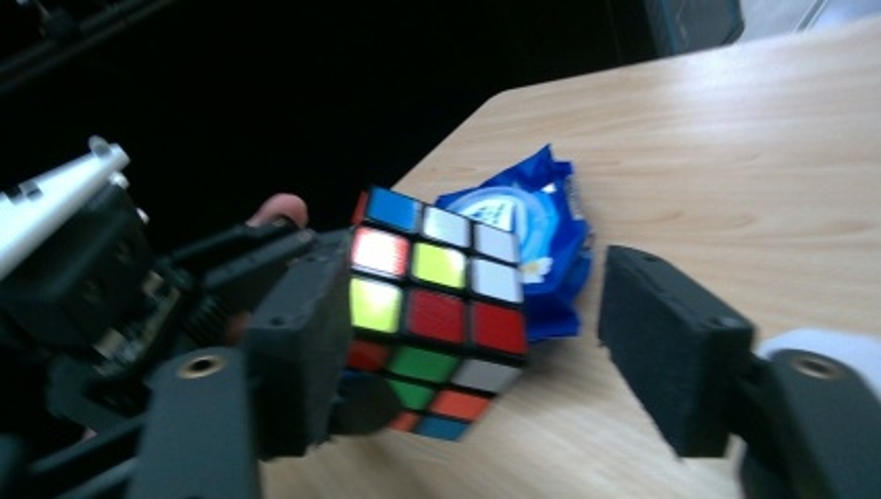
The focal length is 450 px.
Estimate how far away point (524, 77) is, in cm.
148.0
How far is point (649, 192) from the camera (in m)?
0.33
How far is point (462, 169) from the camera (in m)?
0.53
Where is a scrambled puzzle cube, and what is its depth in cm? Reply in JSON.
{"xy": [435, 290], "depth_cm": 13.4}
